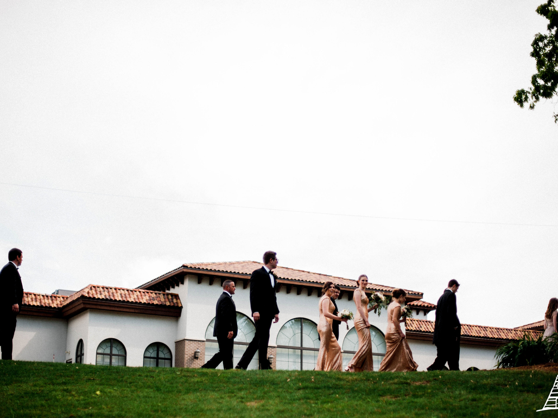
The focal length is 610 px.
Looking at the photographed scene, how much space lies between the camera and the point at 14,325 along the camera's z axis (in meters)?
12.9

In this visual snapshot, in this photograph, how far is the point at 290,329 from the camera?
97.9ft

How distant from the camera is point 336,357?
14.3m

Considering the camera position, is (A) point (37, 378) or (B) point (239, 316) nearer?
(A) point (37, 378)

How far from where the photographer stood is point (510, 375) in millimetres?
11560

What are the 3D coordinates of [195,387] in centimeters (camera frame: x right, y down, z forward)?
(-145, 309, 1053)

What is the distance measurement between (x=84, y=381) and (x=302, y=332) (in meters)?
20.0

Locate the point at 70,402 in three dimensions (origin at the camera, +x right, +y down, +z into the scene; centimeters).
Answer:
(-318, 295, 924)

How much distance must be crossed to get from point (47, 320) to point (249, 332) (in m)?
9.59

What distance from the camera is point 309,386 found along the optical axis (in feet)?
34.9

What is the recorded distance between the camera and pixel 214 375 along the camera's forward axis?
11.5 m

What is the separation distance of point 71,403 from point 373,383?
5.17 metres

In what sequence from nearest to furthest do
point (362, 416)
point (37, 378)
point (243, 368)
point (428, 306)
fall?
point (362, 416) < point (37, 378) < point (243, 368) < point (428, 306)

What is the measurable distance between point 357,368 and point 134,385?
5.89 m

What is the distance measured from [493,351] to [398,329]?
906 inches

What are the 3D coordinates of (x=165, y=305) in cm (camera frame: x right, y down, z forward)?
(-531, 451, 2834)

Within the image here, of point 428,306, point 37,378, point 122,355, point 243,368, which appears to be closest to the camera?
point 37,378

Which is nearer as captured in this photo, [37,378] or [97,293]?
[37,378]

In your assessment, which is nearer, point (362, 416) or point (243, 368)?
point (362, 416)

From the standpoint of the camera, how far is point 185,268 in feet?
91.9

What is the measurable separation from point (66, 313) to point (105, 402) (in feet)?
67.5

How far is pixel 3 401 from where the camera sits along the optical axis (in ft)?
29.9

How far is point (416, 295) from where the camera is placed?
3174 cm
